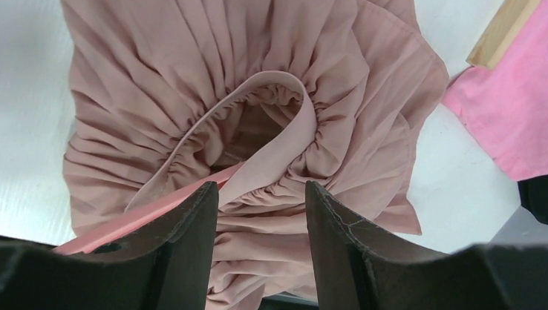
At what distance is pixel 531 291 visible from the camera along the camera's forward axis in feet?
0.106

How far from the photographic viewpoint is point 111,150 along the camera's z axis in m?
0.244

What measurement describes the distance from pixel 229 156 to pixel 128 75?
10.0 cm

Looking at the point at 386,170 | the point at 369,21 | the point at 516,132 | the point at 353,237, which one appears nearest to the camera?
the point at 353,237

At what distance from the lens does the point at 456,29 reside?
31.2 cm

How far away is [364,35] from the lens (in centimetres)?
24.6

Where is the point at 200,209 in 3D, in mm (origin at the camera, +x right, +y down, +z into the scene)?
(-25, 18, 108)

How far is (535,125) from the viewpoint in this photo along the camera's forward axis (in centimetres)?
36.7

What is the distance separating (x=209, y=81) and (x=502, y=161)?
37.5cm

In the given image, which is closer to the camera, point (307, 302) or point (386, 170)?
point (386, 170)

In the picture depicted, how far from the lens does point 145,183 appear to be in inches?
10.12

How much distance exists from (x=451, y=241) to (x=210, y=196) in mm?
447

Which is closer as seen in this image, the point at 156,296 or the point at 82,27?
the point at 156,296

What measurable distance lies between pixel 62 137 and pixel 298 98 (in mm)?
191

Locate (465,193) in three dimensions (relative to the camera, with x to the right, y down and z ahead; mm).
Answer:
(249, 51, 423)

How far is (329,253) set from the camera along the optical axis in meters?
0.097

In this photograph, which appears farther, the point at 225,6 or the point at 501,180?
the point at 501,180

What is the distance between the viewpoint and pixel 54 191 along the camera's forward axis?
26.9 centimetres

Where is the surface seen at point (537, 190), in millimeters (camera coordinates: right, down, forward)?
(334, 45, 415)

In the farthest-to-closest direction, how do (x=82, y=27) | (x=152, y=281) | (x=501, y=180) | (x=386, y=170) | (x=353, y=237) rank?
(x=501, y=180), (x=386, y=170), (x=82, y=27), (x=353, y=237), (x=152, y=281)

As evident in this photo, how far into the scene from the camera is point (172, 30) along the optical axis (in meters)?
0.215

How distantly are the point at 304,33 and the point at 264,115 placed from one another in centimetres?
7.4

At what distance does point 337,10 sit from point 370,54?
4.6 cm
